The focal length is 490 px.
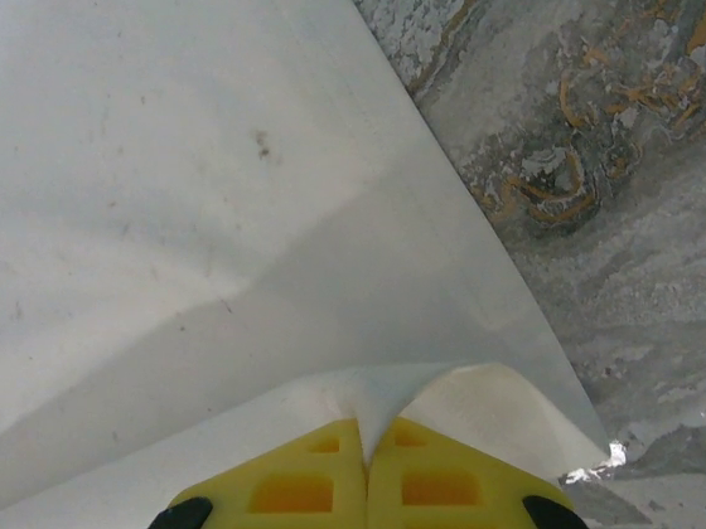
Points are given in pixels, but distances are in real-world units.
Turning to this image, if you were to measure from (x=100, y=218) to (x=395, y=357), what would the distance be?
0.134m

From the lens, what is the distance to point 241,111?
0.167m

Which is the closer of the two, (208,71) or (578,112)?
(578,112)

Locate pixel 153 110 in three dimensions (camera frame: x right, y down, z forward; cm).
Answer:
(-7.4, -5.7, 18.2)

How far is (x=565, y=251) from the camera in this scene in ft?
0.449

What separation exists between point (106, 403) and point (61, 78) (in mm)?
139

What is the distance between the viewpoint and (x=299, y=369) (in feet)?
0.580

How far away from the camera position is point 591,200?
132 mm

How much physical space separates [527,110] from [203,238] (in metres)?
0.120

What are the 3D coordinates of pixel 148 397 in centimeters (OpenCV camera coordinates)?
(-8.6, 5.6, 20.9)

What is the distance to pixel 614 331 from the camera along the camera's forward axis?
0.447ft

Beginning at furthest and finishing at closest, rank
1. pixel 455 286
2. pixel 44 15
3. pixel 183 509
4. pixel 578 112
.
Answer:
pixel 44 15 > pixel 455 286 > pixel 578 112 > pixel 183 509

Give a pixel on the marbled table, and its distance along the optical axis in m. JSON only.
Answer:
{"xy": [637, 144], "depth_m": 0.125}

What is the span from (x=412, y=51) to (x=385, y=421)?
10.6 centimetres

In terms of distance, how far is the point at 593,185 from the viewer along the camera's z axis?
131mm

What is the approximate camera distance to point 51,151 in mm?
206

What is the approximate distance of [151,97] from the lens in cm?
18.1

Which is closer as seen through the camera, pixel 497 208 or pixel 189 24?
pixel 497 208
